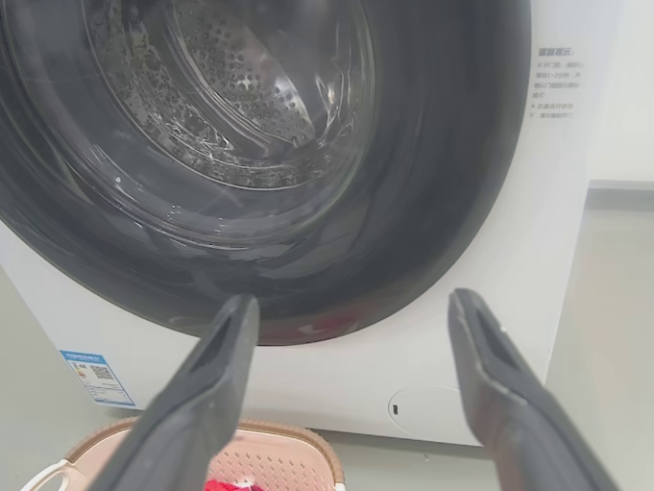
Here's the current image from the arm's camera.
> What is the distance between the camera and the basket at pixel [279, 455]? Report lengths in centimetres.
44.7 centimetres
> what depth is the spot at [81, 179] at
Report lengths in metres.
0.418 metres
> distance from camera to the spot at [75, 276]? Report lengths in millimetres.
438 millimetres
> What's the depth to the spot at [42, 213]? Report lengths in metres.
0.409 metres
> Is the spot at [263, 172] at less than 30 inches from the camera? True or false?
true
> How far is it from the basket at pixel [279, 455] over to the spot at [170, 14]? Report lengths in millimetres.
403 millimetres
